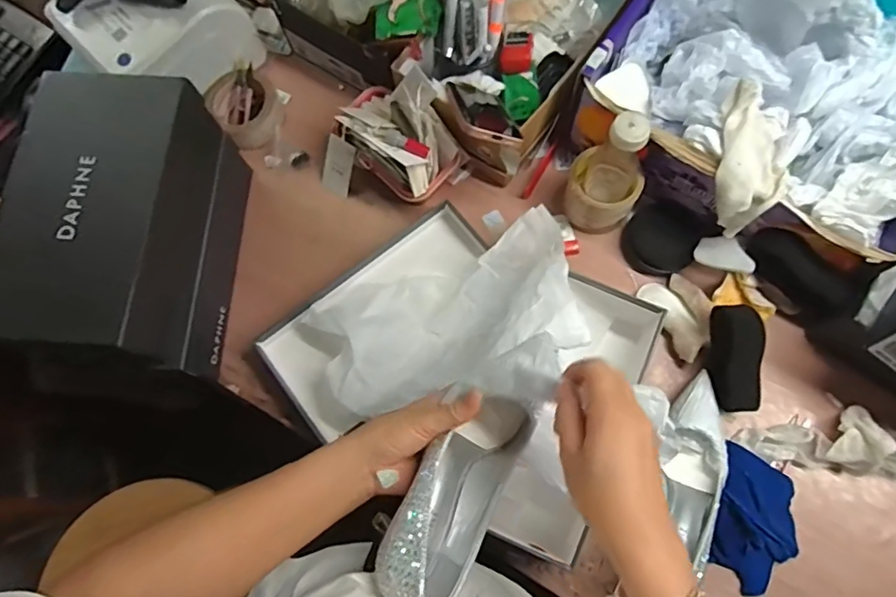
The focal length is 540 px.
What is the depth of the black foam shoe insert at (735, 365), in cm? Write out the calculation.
Endpoints: (739, 305), (729, 413)
Real span ≈ 12.6 cm
Apparent span = √((739 - 729)² + (413 - 305)²) = 108 px
Depth = focal length × real span / apparent span = 540 × 12.6 / 108 = 63.0 cm
